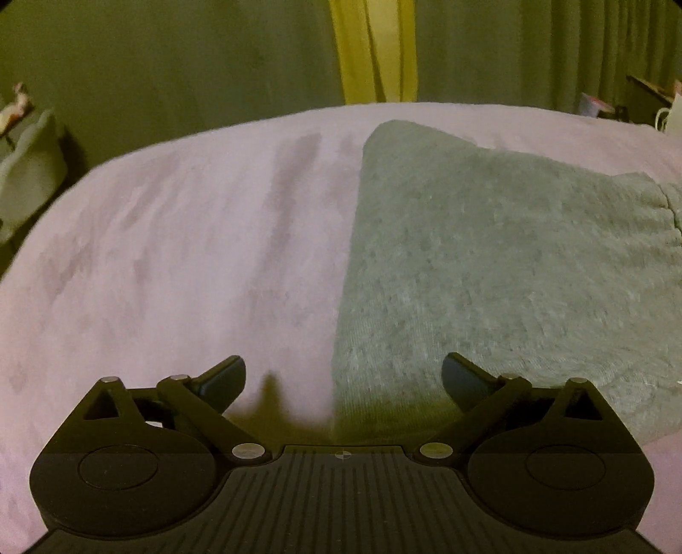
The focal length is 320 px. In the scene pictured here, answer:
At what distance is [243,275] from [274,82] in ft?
3.216

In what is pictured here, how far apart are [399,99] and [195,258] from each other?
1029 mm

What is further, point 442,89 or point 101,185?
point 442,89

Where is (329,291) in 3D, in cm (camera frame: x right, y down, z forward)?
(-0.9, 0.6, 23.1)

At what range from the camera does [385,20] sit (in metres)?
0.766

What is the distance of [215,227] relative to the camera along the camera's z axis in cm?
28.9

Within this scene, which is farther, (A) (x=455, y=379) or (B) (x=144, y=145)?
(B) (x=144, y=145)

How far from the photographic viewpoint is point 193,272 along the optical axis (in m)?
0.260

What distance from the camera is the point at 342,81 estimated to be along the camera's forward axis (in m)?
0.953

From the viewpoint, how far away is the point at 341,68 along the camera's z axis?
0.918m

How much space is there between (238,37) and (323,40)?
288 millimetres

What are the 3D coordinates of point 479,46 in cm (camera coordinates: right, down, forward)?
(49.1, -84.0, 81.7)

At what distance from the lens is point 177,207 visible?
0.318m

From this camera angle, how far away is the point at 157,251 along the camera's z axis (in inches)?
11.11

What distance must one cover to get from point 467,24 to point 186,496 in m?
1.262

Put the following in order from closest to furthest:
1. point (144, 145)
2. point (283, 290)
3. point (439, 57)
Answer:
point (283, 290) < point (439, 57) < point (144, 145)

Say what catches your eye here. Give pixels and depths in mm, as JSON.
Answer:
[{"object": "big pink blanket", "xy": [171, 255], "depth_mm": 276}, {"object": "yellow strip", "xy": [374, 47], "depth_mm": 840}]

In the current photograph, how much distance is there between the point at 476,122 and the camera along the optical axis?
37.0 cm
